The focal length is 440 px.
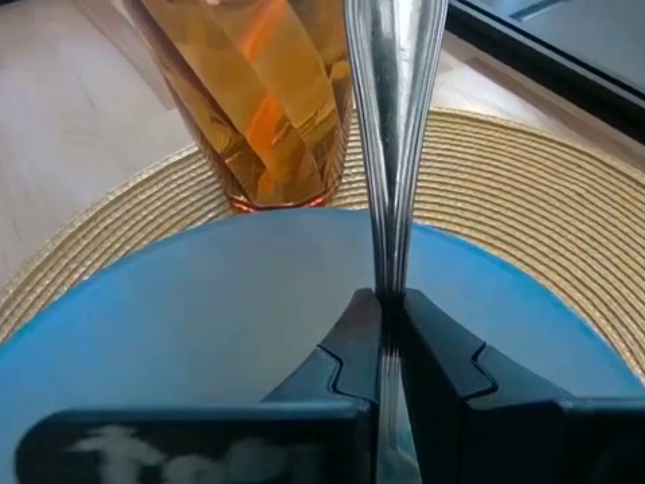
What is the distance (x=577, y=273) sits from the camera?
19.3 centimetres

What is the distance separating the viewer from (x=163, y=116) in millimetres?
273

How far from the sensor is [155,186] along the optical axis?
235mm

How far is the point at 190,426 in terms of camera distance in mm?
35

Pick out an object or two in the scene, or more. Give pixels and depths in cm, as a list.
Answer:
- ribbed silver utensil handle (393,148): 9.3 cm

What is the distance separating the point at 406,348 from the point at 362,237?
0.057m

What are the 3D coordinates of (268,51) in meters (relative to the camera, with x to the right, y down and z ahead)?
(-0.017, -0.061, 0.141)

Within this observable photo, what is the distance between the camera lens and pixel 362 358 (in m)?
0.070

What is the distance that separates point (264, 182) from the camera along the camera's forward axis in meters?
0.197

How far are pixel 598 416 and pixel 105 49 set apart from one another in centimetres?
36.9

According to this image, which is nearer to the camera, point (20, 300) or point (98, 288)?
point (98, 288)

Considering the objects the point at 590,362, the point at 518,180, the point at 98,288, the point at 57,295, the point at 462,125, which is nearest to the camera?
the point at 590,362

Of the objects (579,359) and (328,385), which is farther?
(579,359)

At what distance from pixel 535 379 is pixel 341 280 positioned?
0.083 m

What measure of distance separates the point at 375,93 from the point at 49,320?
104 mm

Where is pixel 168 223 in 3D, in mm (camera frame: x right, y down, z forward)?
(-75, -9, 221)

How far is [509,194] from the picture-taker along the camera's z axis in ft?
0.733

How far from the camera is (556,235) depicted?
0.675 feet
